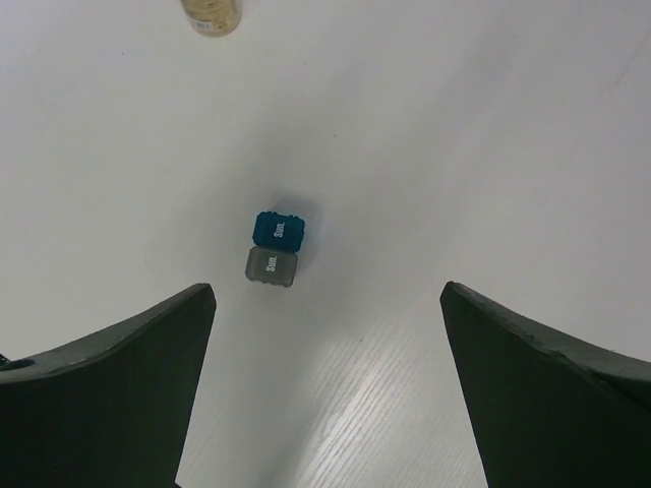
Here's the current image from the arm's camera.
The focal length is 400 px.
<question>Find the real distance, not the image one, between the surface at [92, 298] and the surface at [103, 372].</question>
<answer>roughly 300 millimeters</answer>
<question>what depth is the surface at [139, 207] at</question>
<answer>roughly 346 millimeters</answer>
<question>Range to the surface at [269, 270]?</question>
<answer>roughly 317 millimeters</answer>
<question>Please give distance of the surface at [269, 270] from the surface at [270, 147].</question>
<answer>roughly 115 millimeters</answer>
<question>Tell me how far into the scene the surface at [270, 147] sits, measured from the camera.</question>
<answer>roughly 357 millimeters</answer>
